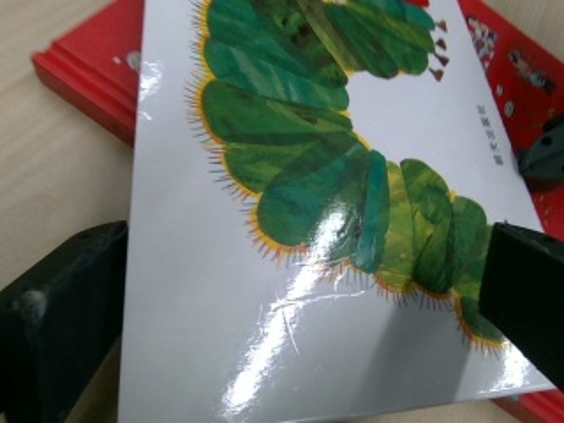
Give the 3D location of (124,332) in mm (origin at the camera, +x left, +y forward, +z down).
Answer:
(29, 68, 22)

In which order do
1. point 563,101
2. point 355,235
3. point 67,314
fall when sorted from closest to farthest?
1. point 67,314
2. point 355,235
3. point 563,101

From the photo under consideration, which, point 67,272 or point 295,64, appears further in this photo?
point 295,64

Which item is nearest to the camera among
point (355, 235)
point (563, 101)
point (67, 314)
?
point (67, 314)

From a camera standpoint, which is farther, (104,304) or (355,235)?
(355,235)

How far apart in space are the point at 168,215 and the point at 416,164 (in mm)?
78

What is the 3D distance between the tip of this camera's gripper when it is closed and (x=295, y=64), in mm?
53

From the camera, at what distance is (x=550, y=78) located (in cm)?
18.7

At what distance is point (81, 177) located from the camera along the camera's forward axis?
0.109 meters

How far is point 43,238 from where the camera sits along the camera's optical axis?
10.0cm

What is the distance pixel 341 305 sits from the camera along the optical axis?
0.304 ft

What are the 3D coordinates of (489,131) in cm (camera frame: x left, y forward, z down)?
(-7.4, 13.7, -2.9)

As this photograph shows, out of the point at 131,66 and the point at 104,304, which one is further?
the point at 131,66

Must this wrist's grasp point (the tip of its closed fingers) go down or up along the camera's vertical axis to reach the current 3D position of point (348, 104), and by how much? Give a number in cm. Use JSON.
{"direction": "up", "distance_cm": 4.0}

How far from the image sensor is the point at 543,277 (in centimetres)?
7.3

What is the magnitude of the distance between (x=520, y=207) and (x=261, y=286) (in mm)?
97

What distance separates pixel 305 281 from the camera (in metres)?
0.092

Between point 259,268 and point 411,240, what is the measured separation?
48mm

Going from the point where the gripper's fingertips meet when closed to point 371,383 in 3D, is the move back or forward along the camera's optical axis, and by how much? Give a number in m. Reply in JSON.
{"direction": "back", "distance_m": 0.024}

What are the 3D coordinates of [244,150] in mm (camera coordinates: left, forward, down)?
(10, 100, -16)

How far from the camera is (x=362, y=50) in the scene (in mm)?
132

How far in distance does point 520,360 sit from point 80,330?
0.099 meters

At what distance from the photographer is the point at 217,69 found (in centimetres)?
9.8

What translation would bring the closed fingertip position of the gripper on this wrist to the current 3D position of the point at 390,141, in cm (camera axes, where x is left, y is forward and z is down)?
(-2.6, 0.7, -2.8)

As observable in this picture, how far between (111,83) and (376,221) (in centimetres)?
8.7

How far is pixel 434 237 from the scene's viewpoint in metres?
0.110

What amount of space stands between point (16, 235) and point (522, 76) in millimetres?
211
